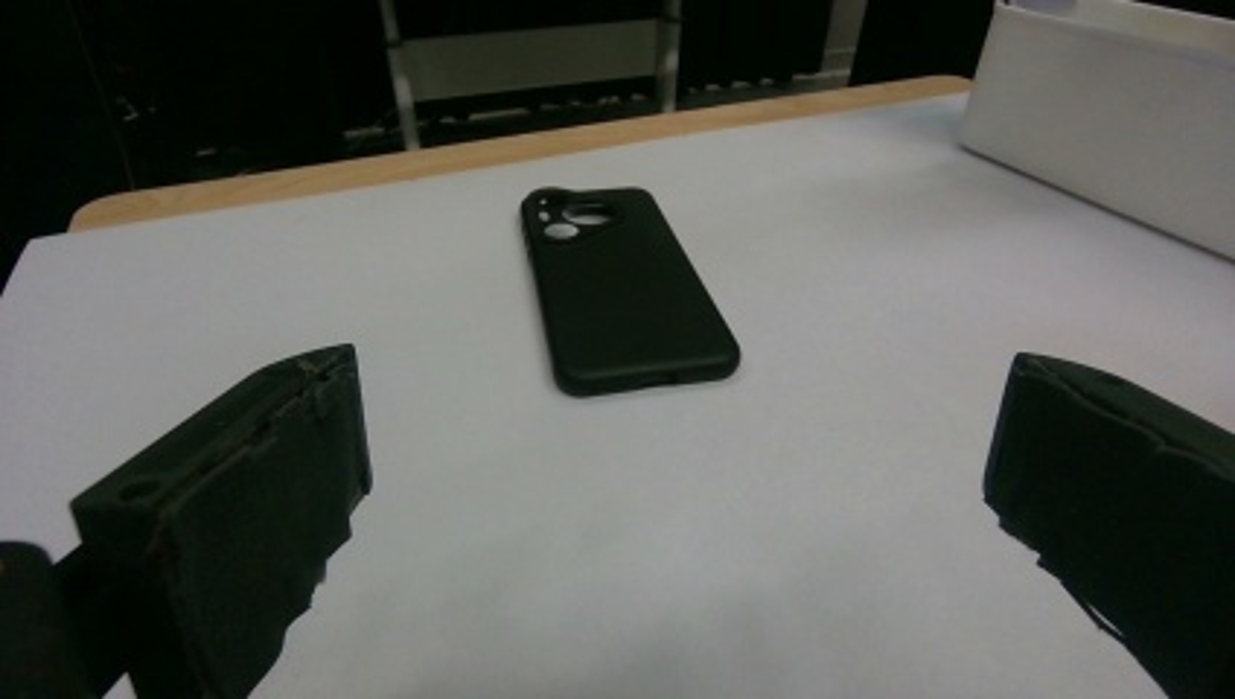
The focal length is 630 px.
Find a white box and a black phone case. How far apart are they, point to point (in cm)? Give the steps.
White box: at (1108, 117), depth ≈ 36.9 cm
Black phone case: at (627, 292), depth ≈ 29.0 cm
Difference in the image plane ≈ 30.5 cm
Depth difference = 36.9 − 29.0 = 7.9 cm
Distance = √(difference in the image plane² + depth difference²) = √(30.5² + 7.9²) = 31.5 cm
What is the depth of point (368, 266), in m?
0.318
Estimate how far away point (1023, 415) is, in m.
0.083
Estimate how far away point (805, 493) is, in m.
0.216
